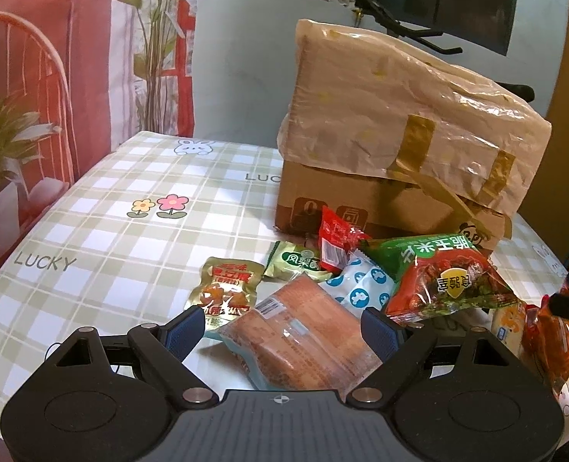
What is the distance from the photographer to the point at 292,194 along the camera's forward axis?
0.286 m

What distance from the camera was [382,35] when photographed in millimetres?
189

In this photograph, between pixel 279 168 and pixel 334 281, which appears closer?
pixel 334 281

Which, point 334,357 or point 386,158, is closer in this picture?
point 334,357

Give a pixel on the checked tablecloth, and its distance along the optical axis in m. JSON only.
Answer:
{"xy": [95, 228], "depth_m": 0.279}

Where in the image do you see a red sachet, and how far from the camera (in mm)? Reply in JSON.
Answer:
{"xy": [335, 240], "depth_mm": 267}

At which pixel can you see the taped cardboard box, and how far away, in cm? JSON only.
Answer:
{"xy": [403, 136], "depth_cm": 23.2}

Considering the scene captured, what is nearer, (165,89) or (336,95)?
(336,95)

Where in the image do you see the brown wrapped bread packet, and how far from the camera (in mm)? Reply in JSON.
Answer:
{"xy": [298, 344], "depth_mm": 168}

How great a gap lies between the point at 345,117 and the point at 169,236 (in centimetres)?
21.0

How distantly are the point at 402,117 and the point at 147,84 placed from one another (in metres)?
0.560

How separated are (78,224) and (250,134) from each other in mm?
1169

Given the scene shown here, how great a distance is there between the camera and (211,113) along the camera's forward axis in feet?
3.713

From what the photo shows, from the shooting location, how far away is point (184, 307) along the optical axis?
0.732 feet

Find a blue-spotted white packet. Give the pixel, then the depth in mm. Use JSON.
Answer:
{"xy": [361, 290], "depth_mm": 223}

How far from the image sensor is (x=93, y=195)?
0.330 meters

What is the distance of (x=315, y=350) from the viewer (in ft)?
0.547

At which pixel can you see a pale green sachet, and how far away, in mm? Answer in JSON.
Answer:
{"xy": [295, 261], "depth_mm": 261}

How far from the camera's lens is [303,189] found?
281 mm

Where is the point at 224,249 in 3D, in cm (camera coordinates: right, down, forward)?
(-6.0, 1.8, 28.6)

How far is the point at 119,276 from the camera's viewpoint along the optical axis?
0.774 feet

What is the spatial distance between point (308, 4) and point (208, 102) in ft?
2.442

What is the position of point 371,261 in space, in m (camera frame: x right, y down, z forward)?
(0.080, 0.027, 0.256)
